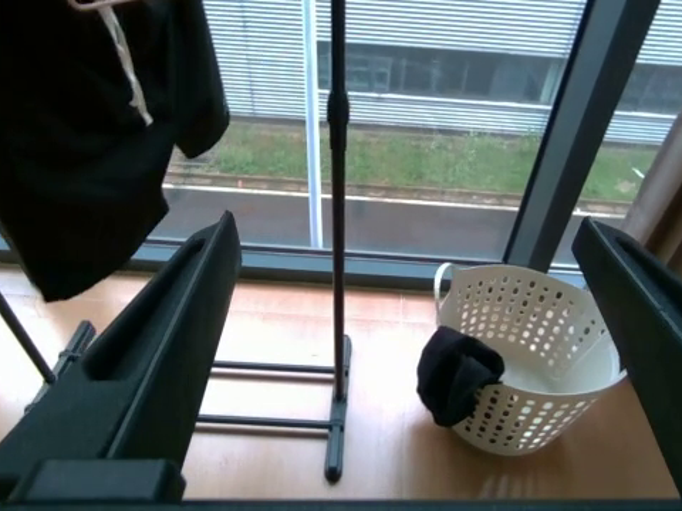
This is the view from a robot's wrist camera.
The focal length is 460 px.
In this image, the depth of the spot at pixel (186, 190) is roughly 134.5cm.
The distance from the camera to the spot at pixel (95, 317) comes out to 130.7cm.
In this image, the depth of the spot at pixel (316, 148) is roughly 122.4cm.
By my estimate, the spot at pixel (310, 74) is 109.8cm from the camera.
Subtracting the depth of the spot at pixel (461, 378) from that of the spot at pixel (395, 81) gives 22.6cm.
The estimated distance from the spot at pixel (316, 148) to the spot at pixel (186, 190) is 40.3cm.
Looking through the camera, the spot at pixel (650, 268) is about 15.4cm away.
